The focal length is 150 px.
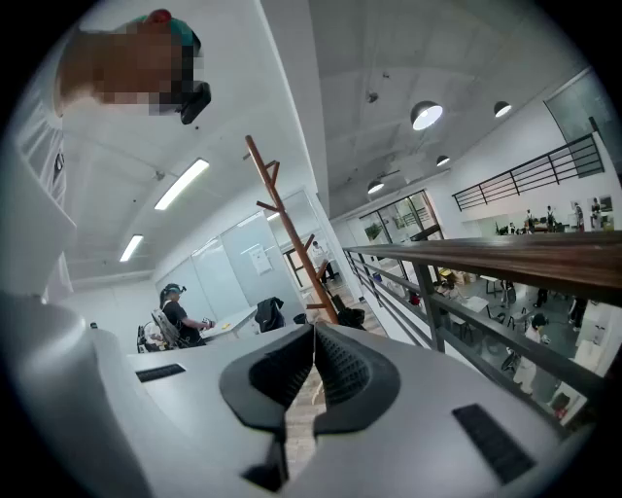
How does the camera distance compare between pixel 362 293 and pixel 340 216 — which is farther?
pixel 340 216

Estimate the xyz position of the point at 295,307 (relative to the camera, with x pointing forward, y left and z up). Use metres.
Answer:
(2.751, 0.371, -1.107)

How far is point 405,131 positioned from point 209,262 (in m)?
6.318

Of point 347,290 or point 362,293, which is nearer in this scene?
point 362,293

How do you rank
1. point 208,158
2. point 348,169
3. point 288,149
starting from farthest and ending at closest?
point 348,169
point 288,149
point 208,158

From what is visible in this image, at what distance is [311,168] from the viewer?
1.904 metres

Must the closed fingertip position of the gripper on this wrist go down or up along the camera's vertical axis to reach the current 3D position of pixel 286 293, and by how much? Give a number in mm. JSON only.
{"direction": "down", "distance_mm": 765}

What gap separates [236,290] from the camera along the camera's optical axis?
9.552 ft

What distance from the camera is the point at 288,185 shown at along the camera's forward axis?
9.110 feet

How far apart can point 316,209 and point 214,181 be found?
7.776 ft

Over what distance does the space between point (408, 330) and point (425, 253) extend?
0.977 meters

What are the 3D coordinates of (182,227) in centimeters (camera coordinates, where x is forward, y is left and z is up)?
(304.9, 347.1, 63.2)

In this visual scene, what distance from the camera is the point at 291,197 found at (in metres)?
2.951

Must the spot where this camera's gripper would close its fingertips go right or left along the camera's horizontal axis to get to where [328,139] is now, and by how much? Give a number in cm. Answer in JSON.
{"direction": "right", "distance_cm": 31.3}

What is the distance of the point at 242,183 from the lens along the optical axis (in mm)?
2872

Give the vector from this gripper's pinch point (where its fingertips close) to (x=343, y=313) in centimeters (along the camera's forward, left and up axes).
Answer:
(40.3, -11.2, -17.6)

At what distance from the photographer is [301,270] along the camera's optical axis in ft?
20.746

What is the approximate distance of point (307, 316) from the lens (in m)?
2.684

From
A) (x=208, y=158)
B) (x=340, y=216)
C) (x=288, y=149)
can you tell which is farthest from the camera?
(x=340, y=216)

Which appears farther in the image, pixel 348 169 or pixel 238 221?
pixel 348 169

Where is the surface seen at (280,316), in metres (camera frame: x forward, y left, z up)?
(1.971, 0.494, -0.935)

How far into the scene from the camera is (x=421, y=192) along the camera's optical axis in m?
5.759

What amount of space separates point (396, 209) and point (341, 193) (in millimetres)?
2655

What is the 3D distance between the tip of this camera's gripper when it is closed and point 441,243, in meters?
0.480

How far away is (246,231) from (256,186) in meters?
0.995

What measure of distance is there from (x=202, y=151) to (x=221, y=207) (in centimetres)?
128.7

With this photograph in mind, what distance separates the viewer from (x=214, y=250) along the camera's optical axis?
297.8cm
